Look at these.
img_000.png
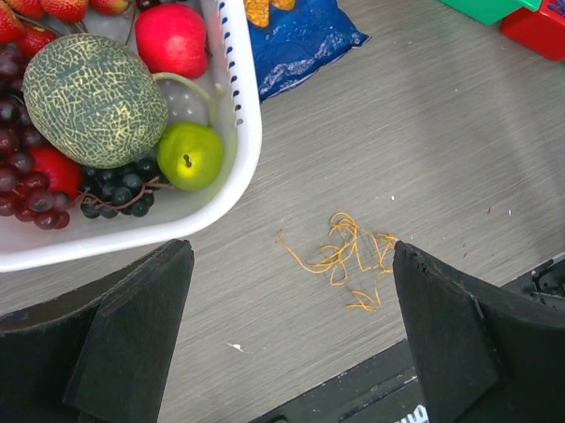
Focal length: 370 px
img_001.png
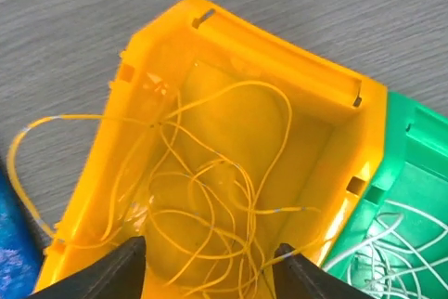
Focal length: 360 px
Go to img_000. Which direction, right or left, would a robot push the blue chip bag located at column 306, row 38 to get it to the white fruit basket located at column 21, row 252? Left.
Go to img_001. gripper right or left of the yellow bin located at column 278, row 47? Left.
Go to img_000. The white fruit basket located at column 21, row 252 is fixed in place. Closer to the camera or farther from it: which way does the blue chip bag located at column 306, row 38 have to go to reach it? Closer.
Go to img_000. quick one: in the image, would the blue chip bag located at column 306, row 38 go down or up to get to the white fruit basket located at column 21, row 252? Down.
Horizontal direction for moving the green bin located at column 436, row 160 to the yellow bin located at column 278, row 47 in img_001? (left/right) Left.
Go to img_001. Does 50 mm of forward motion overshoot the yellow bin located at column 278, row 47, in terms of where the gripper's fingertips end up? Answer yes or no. No.
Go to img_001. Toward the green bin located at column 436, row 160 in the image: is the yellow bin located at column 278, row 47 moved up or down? Down.
